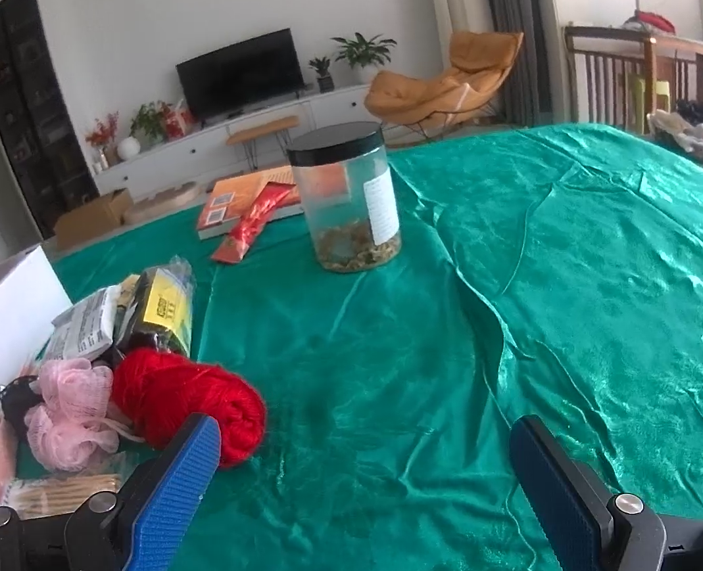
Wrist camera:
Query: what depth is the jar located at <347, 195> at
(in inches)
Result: It's 12.9 in away.
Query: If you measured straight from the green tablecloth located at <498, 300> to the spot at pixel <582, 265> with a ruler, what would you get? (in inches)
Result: About 3.5 in apart.
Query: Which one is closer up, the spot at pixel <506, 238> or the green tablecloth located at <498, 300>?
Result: Looks like the green tablecloth located at <498, 300>.
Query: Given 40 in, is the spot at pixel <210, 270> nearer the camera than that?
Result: yes
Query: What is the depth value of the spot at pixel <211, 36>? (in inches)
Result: It's about 95.0 in away.
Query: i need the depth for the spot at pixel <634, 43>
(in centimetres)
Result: About 144.4 cm from the camera.
